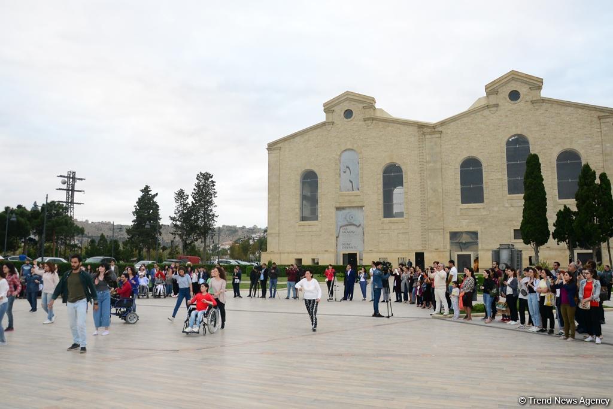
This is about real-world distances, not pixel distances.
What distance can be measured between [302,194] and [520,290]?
38.3 metres

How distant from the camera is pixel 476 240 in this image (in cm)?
4481

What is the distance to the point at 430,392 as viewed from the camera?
672 centimetres

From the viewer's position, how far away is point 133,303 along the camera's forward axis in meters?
15.3

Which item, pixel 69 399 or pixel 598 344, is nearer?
pixel 69 399

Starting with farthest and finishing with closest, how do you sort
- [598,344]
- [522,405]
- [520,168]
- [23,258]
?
[520,168] → [23,258] → [598,344] → [522,405]

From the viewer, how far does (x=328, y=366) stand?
27.9 ft

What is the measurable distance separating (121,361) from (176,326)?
216 inches

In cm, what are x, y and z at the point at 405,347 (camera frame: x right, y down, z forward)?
(211, 305, 1057)

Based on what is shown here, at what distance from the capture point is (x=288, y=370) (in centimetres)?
816

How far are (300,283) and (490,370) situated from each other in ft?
21.2

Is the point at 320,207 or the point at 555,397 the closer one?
the point at 555,397

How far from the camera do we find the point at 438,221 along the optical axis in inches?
1807

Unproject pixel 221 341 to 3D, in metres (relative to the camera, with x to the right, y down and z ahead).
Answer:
(-1.96, 3.14, 11.40)

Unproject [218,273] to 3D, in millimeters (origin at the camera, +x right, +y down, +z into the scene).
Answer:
(-2404, 1890, 13508)

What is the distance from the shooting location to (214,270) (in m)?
13.3

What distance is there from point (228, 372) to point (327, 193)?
42.7 m

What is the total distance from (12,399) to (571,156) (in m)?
45.7

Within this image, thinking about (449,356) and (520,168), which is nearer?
(449,356)

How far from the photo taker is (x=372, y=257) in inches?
1860

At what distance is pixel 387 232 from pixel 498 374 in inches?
1577

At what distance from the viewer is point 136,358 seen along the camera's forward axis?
359 inches

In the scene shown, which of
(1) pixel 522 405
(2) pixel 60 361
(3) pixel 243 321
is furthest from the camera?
(3) pixel 243 321
